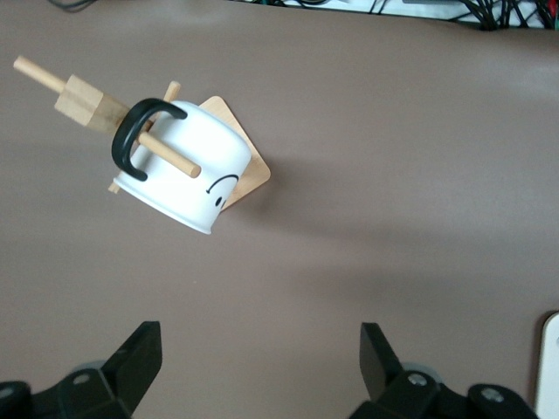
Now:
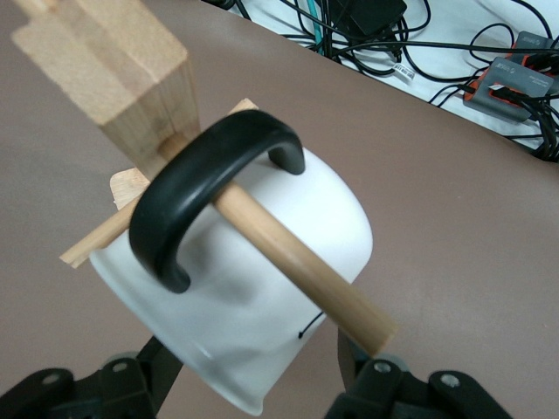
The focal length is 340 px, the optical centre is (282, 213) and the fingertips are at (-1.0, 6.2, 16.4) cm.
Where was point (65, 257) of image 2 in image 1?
[110, 188]
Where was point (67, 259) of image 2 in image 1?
[111, 189]
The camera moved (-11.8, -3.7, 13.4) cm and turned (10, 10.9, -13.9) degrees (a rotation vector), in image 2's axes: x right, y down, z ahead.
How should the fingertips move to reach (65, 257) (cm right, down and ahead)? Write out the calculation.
In image 1: (110, 188)
Lens distortion: small
Corrected for the turn = (110, 188) rotated by (-10, -10.9, 13.9) degrees = (27, 194)
Disparity in y = 194 - 257 = -63 px
Pixels from centre = 194 - 213 = -19 px
Depth = (focal length · move down - pixels from centre · move ahead) / disparity = (340 · (-3.7) - (-19) · 13.4) / (-63) = (-1258 - (-254.6)) / (-63) = -1003.4 / (-63) = 15.9 cm
Right of the camera ≈ -10.3 cm
Down from the camera ≈ 2.1 cm
Offset = (right, down, depth) - fingertips = (-10.3, 2.1, 15.9) - (-1.0, 6.2, 16.4) = (-9.3, -4.1, -0.5) cm
Would the fingertips close on that exact spot? no
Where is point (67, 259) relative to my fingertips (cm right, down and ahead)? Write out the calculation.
In image 1: (111, 189)
Lens distortion: small
Corrected for the turn = (111, 189) rotated by (-10, -10.9, 13.9) degrees = (28, 195)
Disparity in y = 195 - 259 = -64 px
Pixels from centre = 195 - 213 = -18 px
Depth = (focal length · move down - pixels from centre · move ahead) / disparity = (340 · (-3.7) - (-18) · 13.4) / (-64) = (-1258 - (-241.2)) / (-64) = -1016.8 / (-64) = 15.9 cm
Right of the camera ≈ -10.2 cm
Down from the camera ≈ 2.2 cm
Offset = (right, down, depth) - fingertips = (-10.2, 2.2, 15.9) - (-1.0, 6.2, 16.4) = (-9.2, -4.0, -0.5) cm
Would the fingertips close on that exact spot? no
